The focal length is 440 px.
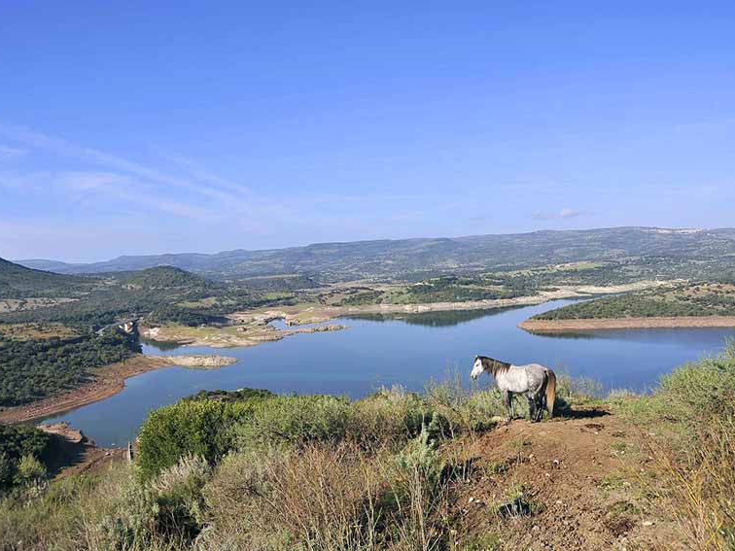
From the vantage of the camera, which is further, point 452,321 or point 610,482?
point 452,321

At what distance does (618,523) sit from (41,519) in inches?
276

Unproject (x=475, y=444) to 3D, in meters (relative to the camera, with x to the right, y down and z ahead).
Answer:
(1.65, 2.59, 6.70)

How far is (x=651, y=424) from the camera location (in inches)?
245

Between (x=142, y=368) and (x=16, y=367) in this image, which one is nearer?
(x=16, y=367)

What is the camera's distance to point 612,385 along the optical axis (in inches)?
1323

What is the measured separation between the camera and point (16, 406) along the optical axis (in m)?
36.2

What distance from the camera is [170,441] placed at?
9216 millimetres

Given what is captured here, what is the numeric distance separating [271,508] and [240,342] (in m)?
65.7

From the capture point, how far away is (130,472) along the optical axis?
28.5 ft

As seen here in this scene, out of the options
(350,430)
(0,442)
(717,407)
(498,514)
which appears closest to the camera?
(498,514)

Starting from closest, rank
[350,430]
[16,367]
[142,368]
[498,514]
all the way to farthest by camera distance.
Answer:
[498,514] < [350,430] < [16,367] < [142,368]

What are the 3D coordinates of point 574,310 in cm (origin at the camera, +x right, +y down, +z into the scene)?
(2937, 506, 6294)

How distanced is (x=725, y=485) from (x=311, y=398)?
24.0ft

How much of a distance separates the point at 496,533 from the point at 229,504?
267 cm

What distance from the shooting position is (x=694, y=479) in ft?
8.60

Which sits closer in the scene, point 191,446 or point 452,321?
point 191,446

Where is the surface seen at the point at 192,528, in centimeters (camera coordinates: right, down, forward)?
(-209, 301, 511)

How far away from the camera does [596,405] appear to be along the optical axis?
9.98 metres

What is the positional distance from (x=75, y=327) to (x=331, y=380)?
143 feet

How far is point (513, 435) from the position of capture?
6890 millimetres

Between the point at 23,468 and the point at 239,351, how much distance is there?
46813mm

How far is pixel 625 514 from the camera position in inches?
163
